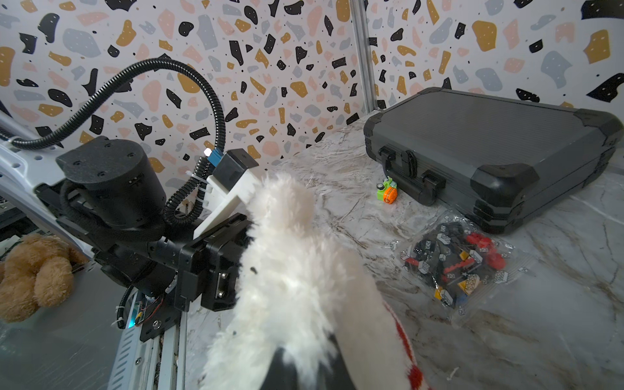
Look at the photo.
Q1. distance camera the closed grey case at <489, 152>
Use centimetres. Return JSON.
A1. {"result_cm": 31.5}

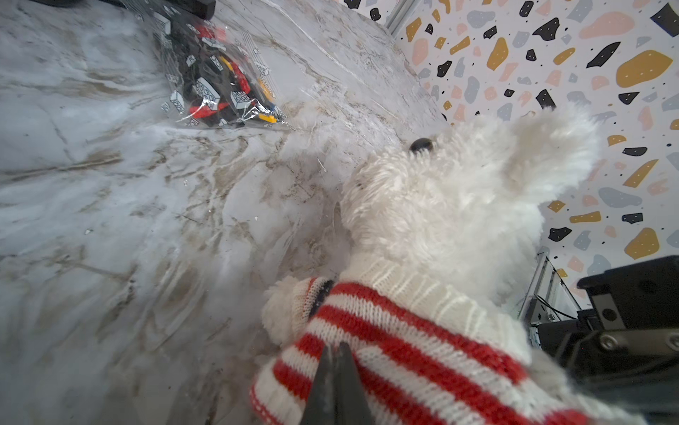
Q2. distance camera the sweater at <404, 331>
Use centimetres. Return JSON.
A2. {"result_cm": 9.1}

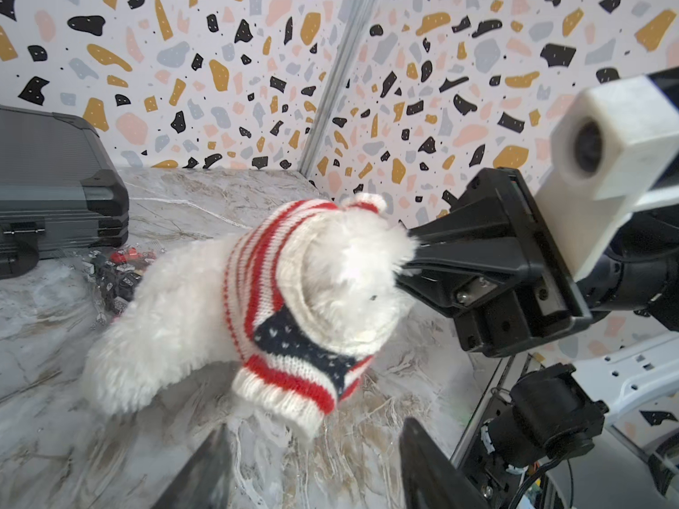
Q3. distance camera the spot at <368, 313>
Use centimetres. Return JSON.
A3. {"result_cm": 14.8}

